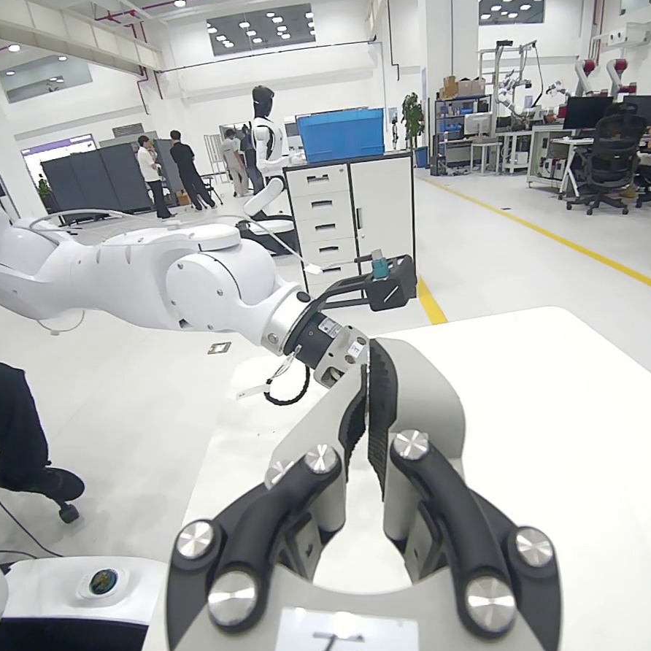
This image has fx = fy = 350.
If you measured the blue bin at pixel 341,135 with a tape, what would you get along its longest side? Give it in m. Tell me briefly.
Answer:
Best guess, 0.49 metres.
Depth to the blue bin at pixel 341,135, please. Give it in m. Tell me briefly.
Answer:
Around 2.05 metres.
